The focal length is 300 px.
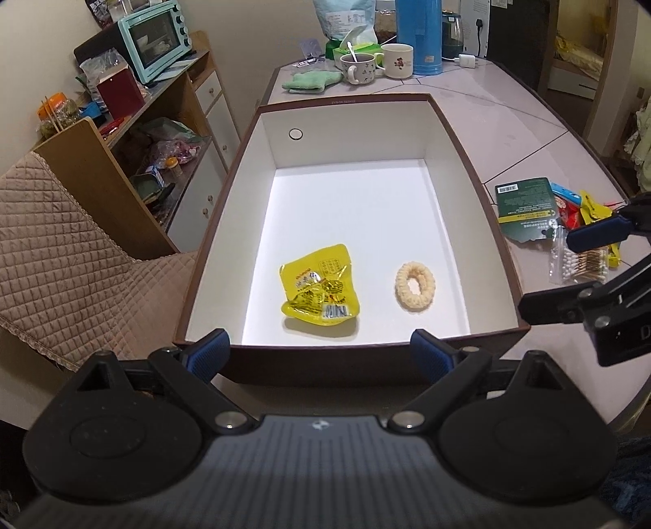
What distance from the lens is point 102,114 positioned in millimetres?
785

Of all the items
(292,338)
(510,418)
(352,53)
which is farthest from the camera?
(352,53)

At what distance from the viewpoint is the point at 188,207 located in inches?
41.36

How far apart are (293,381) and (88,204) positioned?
85.6 cm

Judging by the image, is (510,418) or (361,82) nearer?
(510,418)

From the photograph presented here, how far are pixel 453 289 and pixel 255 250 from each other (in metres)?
0.242

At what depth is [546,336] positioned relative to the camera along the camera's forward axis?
269mm

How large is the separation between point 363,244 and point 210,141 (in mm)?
1118

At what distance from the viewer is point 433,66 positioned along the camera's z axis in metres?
0.663

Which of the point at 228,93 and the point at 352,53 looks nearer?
the point at 352,53

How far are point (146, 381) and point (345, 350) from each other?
0.430ft

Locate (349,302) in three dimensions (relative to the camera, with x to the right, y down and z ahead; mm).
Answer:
(29, 43, 308)

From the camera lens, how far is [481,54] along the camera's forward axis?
0.894 metres

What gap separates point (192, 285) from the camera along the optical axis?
23.0 centimetres

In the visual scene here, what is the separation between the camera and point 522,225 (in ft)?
1.120

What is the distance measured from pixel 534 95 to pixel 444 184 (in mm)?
623

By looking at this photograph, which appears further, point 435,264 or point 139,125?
point 139,125

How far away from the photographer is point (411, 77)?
0.679 metres

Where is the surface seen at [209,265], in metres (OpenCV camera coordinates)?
(-0.098, 0.005, 0.252)

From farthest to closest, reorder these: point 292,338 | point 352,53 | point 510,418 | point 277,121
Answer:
point 352,53
point 277,121
point 292,338
point 510,418

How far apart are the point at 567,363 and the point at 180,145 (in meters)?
1.312

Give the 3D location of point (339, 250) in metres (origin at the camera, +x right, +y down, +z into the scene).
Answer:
(0.021, -0.010, 0.352)

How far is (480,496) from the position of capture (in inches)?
1.35
